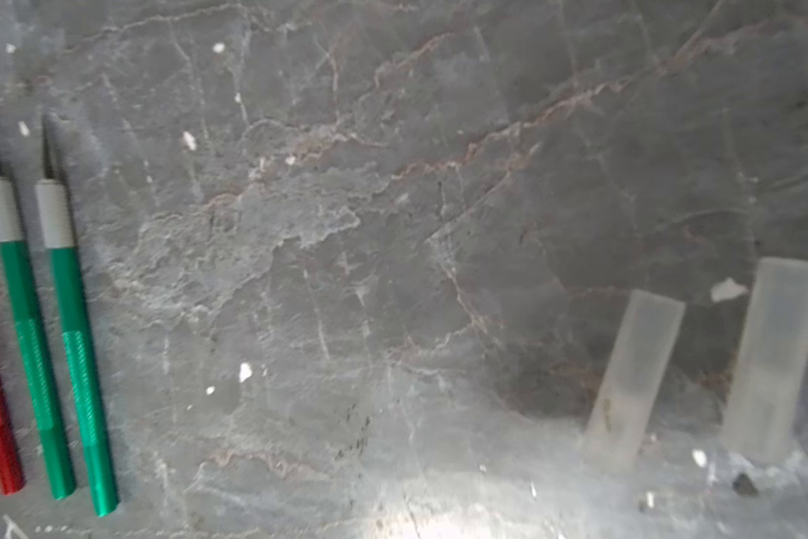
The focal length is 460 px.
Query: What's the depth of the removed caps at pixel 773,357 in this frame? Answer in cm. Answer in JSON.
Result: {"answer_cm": 10.5}
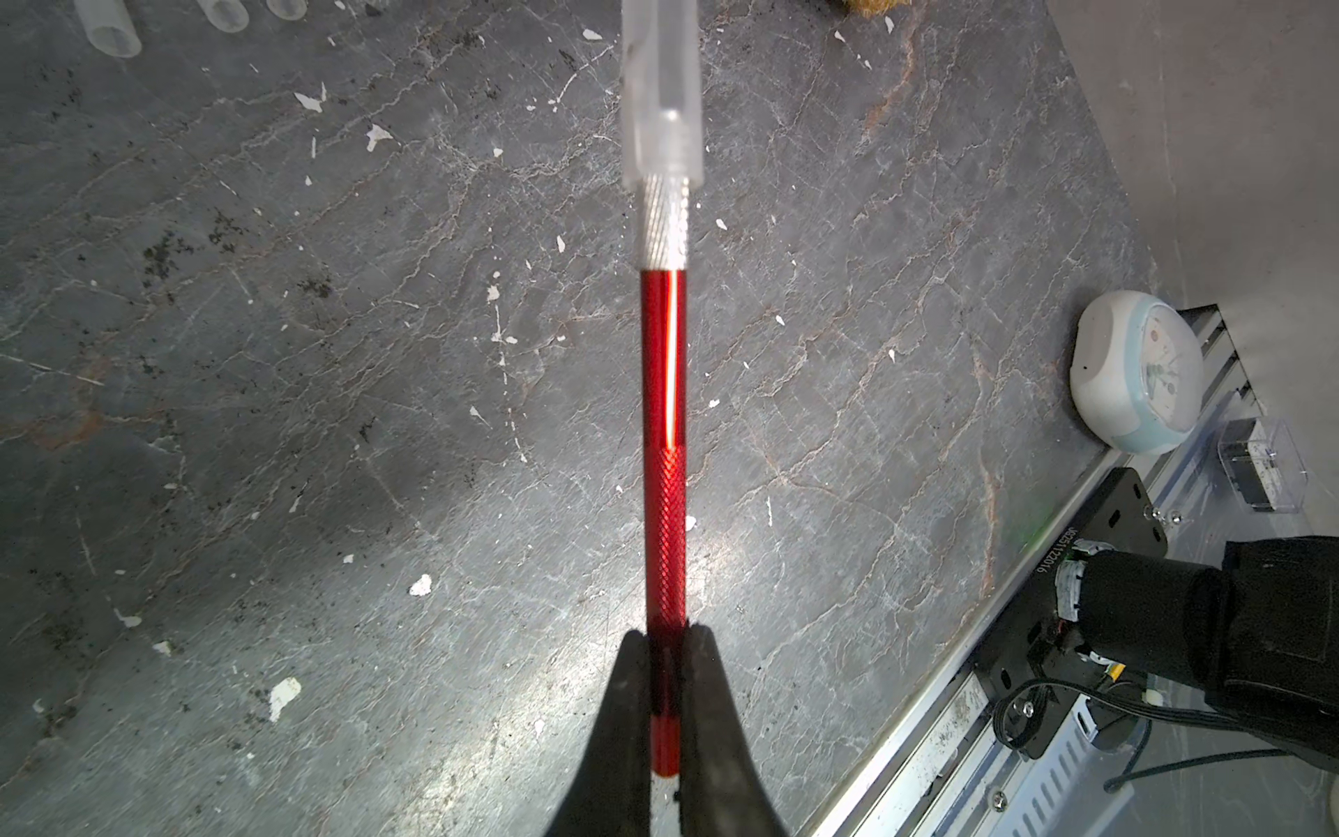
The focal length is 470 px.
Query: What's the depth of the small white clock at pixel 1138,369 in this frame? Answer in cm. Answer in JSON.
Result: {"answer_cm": 30.7}
